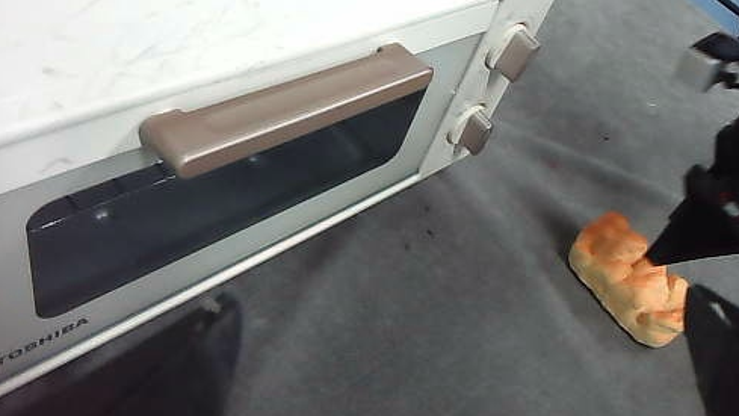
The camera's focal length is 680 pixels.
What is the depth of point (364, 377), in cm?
42.4
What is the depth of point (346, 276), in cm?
47.0
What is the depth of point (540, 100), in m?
0.696
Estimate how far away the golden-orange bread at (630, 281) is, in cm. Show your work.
Real size ≈ 4.8 cm
Edge pixels: (605, 306), (650, 262)
Size in pixels = √((650 - 605)² + (306 - 262)²) = 63 px
Depth = focal length · real size / size in pixels = 680 · 4.8 / 63 = 51.8 cm
